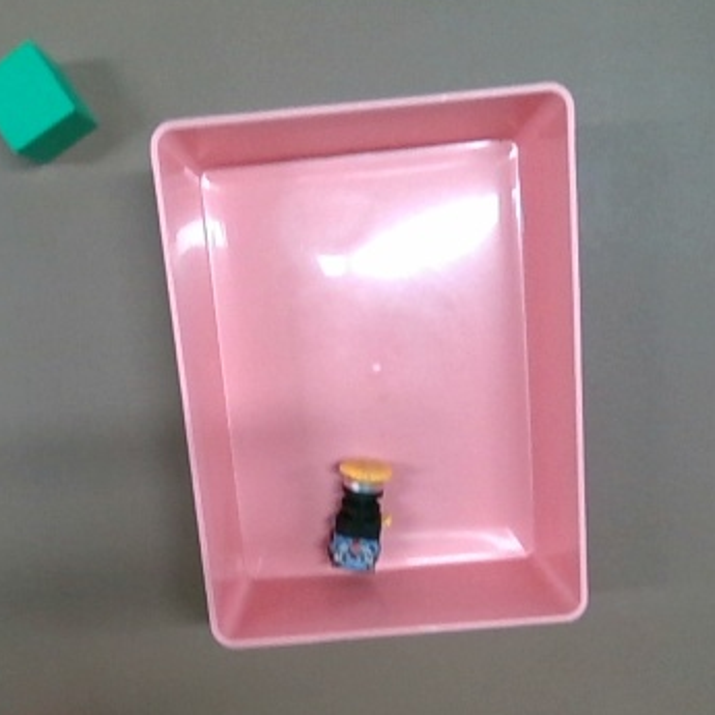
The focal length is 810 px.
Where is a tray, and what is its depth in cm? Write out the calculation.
Position in the image: (568, 345)
Endpoints: (359, 103), (411, 633)
Span in pixels = √((411 - 359)² + (633 - 103)²) = 533 px
Physical span ≈ 32.6 cm
Distance from the camera = focal length × physical span / span in pixels = 810 × 32.6 / 533 = 49.5 cm
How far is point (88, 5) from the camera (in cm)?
52.8
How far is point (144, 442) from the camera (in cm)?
59.3
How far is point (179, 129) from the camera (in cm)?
45.9
